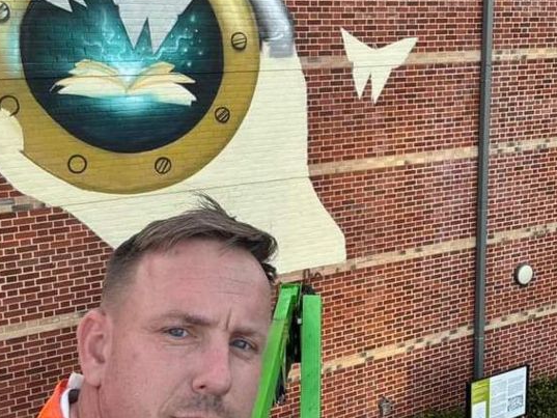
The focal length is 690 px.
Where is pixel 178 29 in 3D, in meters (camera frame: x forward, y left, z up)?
(6.52, 0.95, 1.71)

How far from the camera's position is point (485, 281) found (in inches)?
355

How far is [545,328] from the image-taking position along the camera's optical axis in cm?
974

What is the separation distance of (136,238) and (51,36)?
4857 mm

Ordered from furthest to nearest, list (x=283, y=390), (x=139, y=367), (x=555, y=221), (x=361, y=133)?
(x=555, y=221) → (x=361, y=133) → (x=283, y=390) → (x=139, y=367)

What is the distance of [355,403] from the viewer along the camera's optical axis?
8.40 m

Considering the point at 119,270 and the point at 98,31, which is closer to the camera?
the point at 119,270

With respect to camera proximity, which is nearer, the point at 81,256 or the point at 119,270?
the point at 119,270

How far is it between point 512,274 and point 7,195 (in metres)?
6.47

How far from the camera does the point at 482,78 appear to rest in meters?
8.43

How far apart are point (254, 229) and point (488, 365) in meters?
8.38

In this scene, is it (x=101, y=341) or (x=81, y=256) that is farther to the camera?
(x=81, y=256)

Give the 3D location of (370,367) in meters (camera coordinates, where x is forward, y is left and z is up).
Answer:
(8.41, -1.12, -1.92)

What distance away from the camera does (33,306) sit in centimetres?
638

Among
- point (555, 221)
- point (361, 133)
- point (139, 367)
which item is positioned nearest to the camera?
point (139, 367)

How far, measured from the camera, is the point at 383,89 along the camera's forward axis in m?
7.82

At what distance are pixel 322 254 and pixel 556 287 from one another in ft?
13.0

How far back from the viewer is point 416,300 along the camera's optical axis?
8599 mm

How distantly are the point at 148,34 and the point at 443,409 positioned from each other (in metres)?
6.06

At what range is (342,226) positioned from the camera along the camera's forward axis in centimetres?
784

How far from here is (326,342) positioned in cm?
798

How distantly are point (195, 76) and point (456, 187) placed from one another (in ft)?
12.2

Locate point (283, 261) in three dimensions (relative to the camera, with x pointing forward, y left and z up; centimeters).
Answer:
(746, -6, -57)
